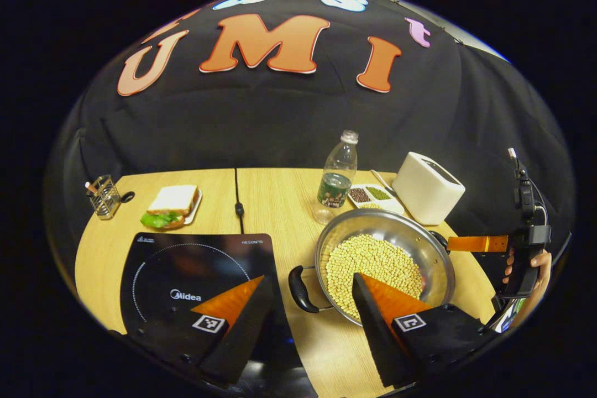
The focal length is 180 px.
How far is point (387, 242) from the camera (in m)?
0.339
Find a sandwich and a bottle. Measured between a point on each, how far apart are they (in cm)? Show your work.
Sandwich: pixel (173, 205), depth ≈ 31.1 cm
Bottle: pixel (340, 165), depth ≈ 30.4 cm
Difference across the image ≈ 36.8 cm
Depth difference = 31.1 − 30.4 = 0.7 cm
Straight-line distance = √(difference across the image² + depth difference²) = √(36.8² + 0.7²) = 36.8 cm
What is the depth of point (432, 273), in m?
0.254
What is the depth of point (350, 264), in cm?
29.1
